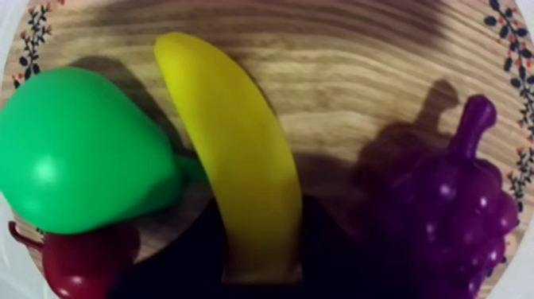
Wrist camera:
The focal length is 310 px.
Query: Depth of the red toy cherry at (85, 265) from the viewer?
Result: 4.1 inches
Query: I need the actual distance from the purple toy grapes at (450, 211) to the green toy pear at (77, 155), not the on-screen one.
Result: 4.8 inches
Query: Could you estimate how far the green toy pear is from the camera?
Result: 3.3 inches
